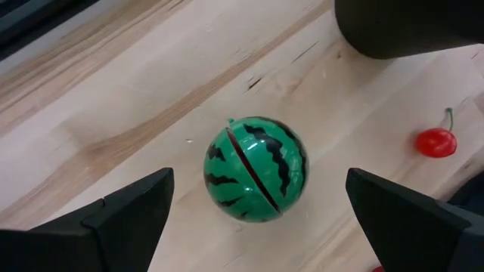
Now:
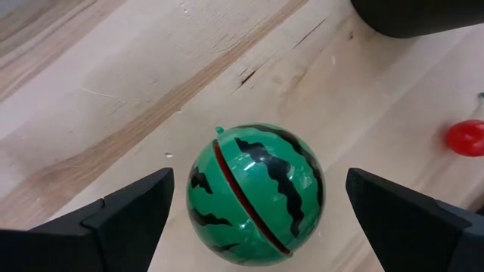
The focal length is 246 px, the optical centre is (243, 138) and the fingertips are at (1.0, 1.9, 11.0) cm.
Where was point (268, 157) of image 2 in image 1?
[267, 138]
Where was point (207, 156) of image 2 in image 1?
[222, 137]
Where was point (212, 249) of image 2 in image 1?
[222, 205]
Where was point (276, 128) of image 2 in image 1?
[274, 119]
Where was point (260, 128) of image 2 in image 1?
[262, 118]
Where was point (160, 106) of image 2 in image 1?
[185, 102]
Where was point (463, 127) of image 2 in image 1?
[428, 133]
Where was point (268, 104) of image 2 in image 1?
[269, 105]
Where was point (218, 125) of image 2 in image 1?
[230, 117]
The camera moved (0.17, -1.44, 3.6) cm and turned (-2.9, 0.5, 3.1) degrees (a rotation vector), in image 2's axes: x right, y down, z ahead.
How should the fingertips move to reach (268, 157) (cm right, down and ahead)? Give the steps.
Same point in image 1: (267, 138)
Lens distortion: small
With the camera's turn undone = (267, 138) rotated by (2.9, -0.5, -3.1) degrees = (264, 124)
Parallax in y = 124 - 157 = -33 px
Pixels from centre = 124 - 138 = -14 px
Depth = (focal length * move down - pixels from centre * move ahead) / parallax = (246 * (-1.44) - (-14) * 3.6) / (-33) = (-354.24 - (-50.4)) / (-33) = -303.84 / (-33) = 9.2 cm
Right of the camera = (x - centre x) * depth / focal length = (268 - 243) * 9.2 / 246 = 0.9 cm
Down from the camera = (y - centre y) * depth / focal length = (157 - 138) * 9.2 / 246 = 0.7 cm
Offset = (right, down, depth) - fingertips = (0.9, 0.7, 9.2) - (1.0, 1.9, 11.0) = (-0.1, -1.2, -1.8) cm
Is that point where the fingertips would close? maybe
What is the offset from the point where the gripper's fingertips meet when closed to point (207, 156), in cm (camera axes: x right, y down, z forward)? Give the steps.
Same point in image 1: (222, 137)
Lens distortion: small
With the camera's turn undone = (222, 137) rotated by (2.9, -0.5, -3.1) degrees = (219, 126)
Parallax in y = 126 - 156 = -30 px
Pixels from centre = 126 - 138 = -12 px
Depth = (focal length * move down - pixels from centre * move ahead) / parallax = (246 * (-1.44) - (-12) * 3.6) / (-30) = (-354.24 - (-43.2)) / (-30) = -311.04 / (-30) = 10.4 cm
Right of the camera = (x - centre x) * depth / focal length = (207 - 243) * 10.4 / 246 = -1.5 cm
Down from the camera = (y - centre y) * depth / focal length = (156 - 138) * 10.4 / 246 = 0.8 cm
Offset = (right, down, depth) - fingertips = (-1.5, 0.8, 10.4) - (1.0, 1.9, 11.0) = (-2.5, -1.1, -0.6) cm
Is that point where the fingertips would close? maybe
